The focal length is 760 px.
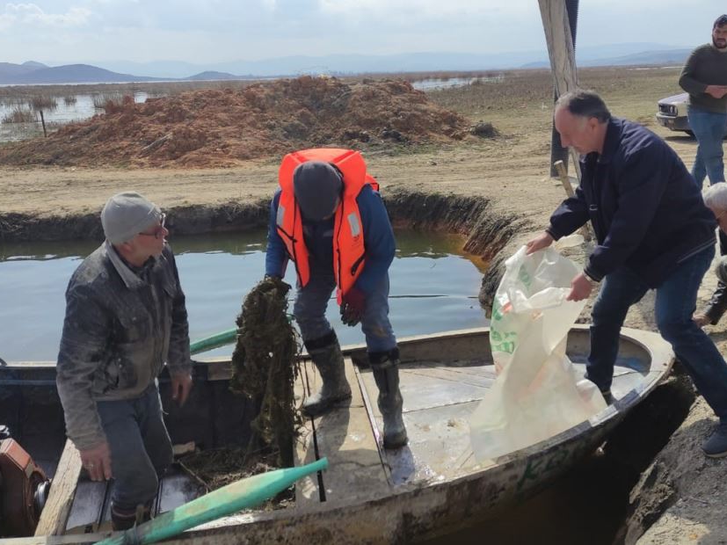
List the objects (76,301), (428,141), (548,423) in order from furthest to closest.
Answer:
(428,141), (548,423), (76,301)

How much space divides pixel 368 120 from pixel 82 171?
326 inches

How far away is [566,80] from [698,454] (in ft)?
21.9

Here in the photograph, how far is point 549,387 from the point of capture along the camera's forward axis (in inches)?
160

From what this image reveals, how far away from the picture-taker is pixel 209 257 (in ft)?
40.5

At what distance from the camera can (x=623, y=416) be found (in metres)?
4.29

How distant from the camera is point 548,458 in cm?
401

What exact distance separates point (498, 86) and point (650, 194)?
159 feet

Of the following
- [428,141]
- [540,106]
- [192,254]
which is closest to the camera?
[192,254]

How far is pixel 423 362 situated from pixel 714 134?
423 cm

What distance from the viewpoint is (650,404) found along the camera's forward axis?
5.05 meters

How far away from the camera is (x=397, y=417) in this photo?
172 inches

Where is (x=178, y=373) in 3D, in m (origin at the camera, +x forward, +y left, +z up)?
(4.05, 0.97, -0.53)

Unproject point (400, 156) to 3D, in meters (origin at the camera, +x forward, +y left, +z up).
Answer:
(19.20, -0.93, 2.93)

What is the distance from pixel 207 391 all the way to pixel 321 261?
1.57 metres

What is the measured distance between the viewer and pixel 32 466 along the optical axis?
14.7 feet

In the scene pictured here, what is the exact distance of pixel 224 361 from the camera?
205 inches

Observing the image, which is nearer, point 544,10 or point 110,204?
point 110,204

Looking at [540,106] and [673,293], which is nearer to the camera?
[673,293]

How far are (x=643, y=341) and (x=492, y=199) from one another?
7213mm

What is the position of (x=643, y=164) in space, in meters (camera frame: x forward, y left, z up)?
(3.56, -1.32, 0.51)

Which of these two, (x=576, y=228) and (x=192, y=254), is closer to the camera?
(x=576, y=228)

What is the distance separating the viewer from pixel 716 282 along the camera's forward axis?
6830mm
